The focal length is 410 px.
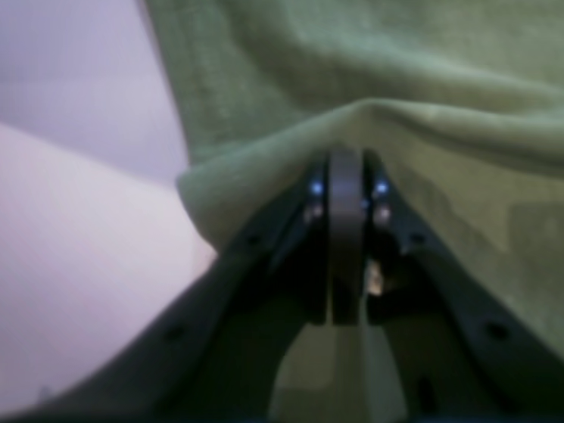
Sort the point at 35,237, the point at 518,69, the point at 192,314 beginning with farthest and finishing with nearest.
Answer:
the point at 35,237
the point at 518,69
the point at 192,314

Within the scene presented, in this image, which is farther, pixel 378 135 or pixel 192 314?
pixel 378 135

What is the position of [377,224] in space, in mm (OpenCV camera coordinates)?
(21, 3, 89)

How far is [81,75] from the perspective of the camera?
0.15m

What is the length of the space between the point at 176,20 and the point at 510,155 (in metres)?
0.12

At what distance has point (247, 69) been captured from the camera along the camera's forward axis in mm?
135

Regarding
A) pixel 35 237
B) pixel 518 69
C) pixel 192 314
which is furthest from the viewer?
pixel 35 237

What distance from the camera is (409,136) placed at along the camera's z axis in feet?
0.40

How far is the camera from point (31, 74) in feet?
0.53

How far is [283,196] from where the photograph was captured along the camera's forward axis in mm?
101

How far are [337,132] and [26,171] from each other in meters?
0.12

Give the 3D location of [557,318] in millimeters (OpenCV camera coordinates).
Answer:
(84, 33, 116)

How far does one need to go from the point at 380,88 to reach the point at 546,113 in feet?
0.16

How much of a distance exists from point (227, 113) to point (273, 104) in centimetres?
1.5

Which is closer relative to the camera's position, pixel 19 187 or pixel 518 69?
pixel 518 69

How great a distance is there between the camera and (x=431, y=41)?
0.402 feet

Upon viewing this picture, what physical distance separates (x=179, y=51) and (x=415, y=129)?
0.08 meters

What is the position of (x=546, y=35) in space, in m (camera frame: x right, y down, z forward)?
(0.081, -0.054, 0.114)

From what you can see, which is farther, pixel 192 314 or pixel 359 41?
pixel 359 41

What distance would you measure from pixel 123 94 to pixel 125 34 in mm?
20

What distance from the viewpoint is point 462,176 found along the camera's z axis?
0.12 meters

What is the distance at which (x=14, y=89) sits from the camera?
0.536 feet

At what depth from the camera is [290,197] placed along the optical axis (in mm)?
100
